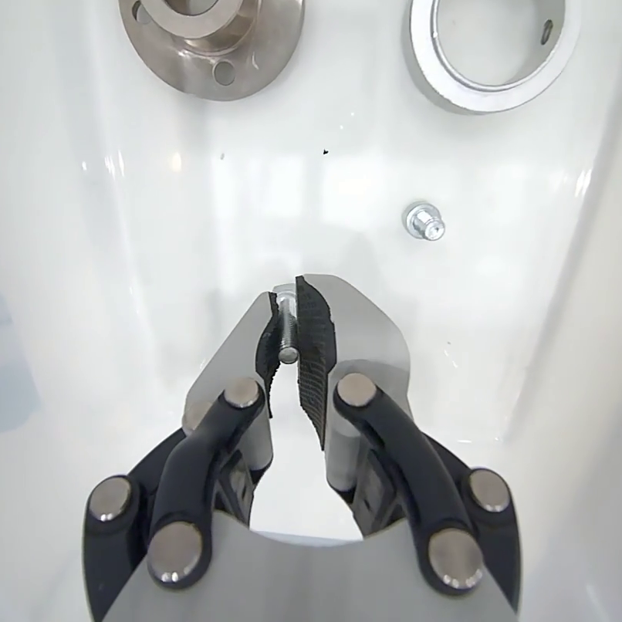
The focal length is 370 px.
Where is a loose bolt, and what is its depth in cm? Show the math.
Position in the image: (424, 224)
Edges: (405, 217), (444, 225)
Size in pixels = sqrt((444 - 405)^2 + (225 - 217)^2) = 40 px
Physical size: about 1.5 cm
Depth = focal length * physical size / size in pixels = 370 * 1.5 / 40 = 13.9 cm
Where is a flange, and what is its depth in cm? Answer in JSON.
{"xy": [230, 61], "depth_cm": 11.4}
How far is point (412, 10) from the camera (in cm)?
10.2
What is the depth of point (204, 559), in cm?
5.6
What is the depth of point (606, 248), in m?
0.139
